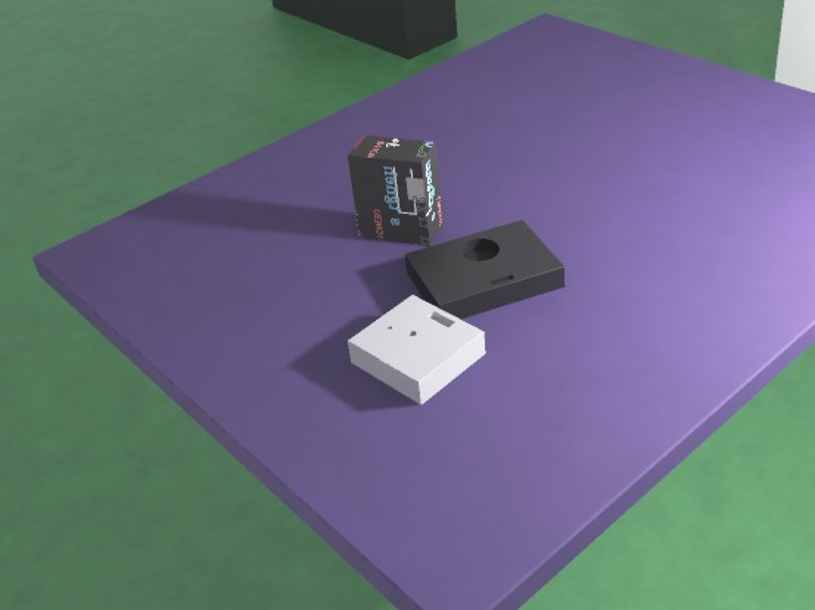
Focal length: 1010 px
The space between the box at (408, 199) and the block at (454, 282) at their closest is 3.4 cm.
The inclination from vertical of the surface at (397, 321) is 90°.
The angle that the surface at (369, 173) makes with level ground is 90°.
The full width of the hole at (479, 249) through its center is 4.0 cm.
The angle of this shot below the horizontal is 38°.
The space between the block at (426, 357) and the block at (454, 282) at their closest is 0.5 cm.
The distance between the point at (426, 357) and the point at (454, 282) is 11.5 cm.
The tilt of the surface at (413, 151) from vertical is 90°.
